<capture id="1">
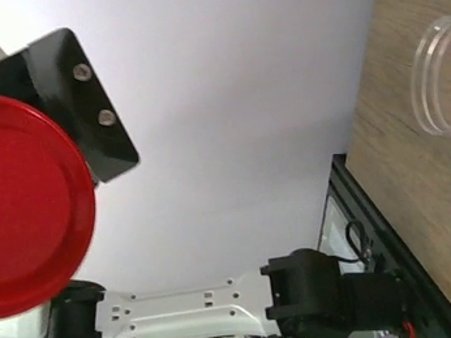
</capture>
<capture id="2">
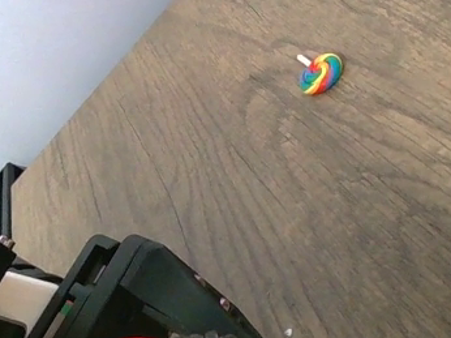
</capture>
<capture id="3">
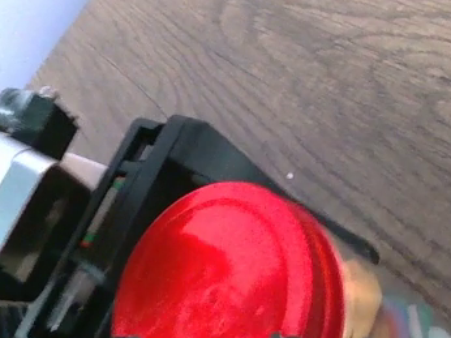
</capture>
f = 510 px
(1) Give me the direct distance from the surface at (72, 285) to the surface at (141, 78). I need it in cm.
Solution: 25.8 cm
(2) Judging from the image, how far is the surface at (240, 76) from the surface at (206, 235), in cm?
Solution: 22.1 cm
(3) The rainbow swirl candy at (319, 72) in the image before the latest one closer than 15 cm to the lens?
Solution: No
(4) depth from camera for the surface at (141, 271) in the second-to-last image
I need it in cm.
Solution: 17.4 cm
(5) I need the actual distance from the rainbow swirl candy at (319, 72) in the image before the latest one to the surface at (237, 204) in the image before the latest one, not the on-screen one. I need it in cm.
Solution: 9.2 cm
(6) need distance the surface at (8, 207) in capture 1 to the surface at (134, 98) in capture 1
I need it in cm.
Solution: 61.8 cm
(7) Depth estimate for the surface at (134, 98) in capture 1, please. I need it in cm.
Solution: 75.6 cm
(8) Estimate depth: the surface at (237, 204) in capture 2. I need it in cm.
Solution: 30.6 cm
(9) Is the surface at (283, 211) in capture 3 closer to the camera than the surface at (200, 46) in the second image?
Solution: Yes
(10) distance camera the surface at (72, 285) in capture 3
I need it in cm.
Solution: 18.9 cm
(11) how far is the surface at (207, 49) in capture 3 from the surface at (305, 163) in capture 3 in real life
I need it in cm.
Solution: 14.2 cm
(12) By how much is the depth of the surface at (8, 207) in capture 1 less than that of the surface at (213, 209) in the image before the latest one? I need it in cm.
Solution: 16.5 cm
